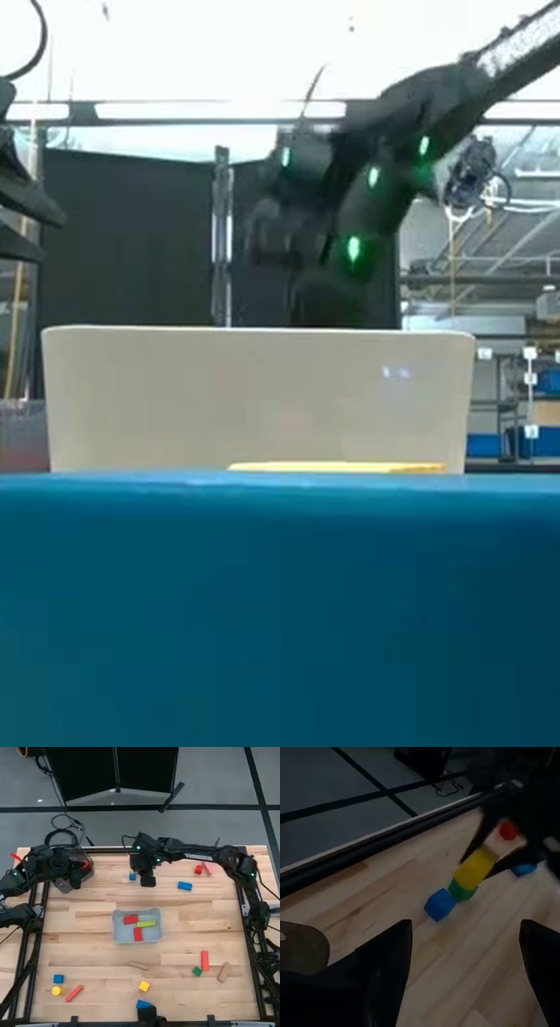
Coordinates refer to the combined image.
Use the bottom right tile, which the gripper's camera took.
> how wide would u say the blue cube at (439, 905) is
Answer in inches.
1.7
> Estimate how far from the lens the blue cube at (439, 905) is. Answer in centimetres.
34.2
